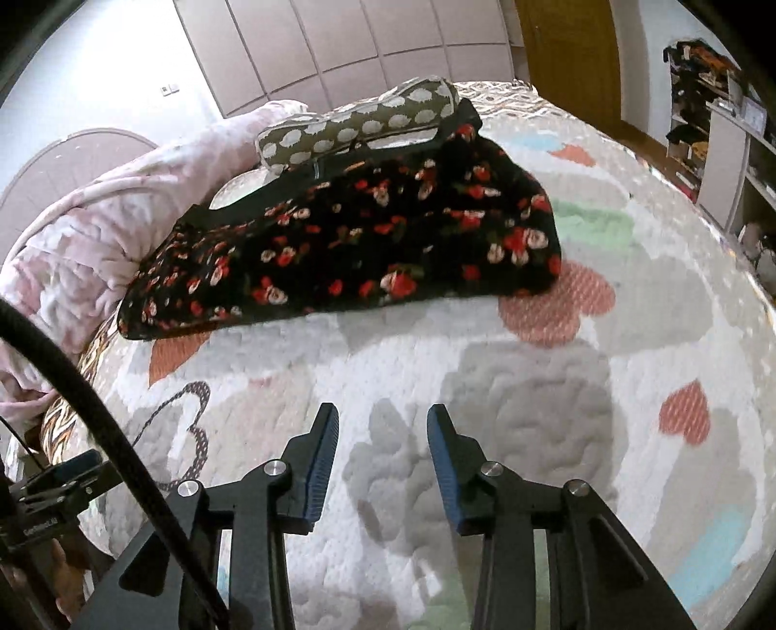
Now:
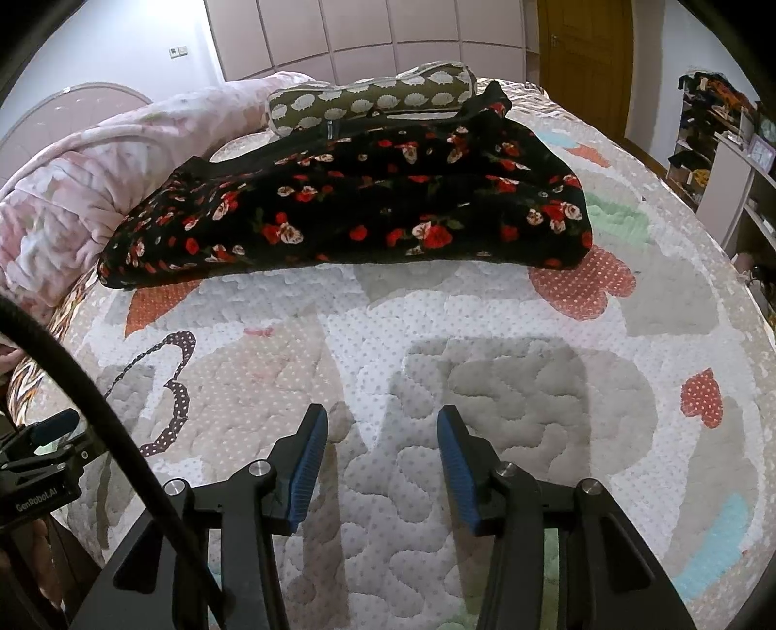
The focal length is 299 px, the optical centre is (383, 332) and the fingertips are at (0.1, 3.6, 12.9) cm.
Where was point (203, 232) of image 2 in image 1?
[205, 295]
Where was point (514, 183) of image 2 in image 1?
[479, 215]
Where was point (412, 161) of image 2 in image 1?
[385, 203]
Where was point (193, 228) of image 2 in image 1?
[196, 291]
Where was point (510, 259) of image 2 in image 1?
[480, 293]
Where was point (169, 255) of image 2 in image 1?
[179, 314]
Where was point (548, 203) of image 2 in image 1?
[511, 233]
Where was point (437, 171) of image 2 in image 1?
[408, 212]
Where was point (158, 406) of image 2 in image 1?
[183, 448]
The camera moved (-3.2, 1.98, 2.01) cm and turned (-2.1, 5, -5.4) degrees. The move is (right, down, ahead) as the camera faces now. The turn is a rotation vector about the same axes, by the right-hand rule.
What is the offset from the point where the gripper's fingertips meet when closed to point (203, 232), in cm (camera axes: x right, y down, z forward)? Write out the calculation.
In image 1: (205, 295)
Lens distortion: too large to triangulate
Estimated depth ≈ 18.2 cm
Right of the camera ≈ -13.2 cm
Down from the camera ≈ -7.3 cm
Offset = (right, down, depth) - fingertips = (-13.2, -7.3, 18.2) - (0.1, 3.6, 12.9) = (-13.3, -10.9, 5.3) cm
Is that point where the fingertips would close? no
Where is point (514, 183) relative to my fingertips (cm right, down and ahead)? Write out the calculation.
In image 1: (479, 215)
Lens distortion: too large to triangulate
Estimated depth ≈ 17.3 cm
Right of the camera ≈ 9.1 cm
Down from the camera ≈ -10.3 cm
Offset = (right, down, depth) - fingertips = (9.1, -10.3, 17.3) - (0.1, 3.6, 12.9) = (9.0, -13.9, 4.4) cm
Is that point where the fingertips would close? no
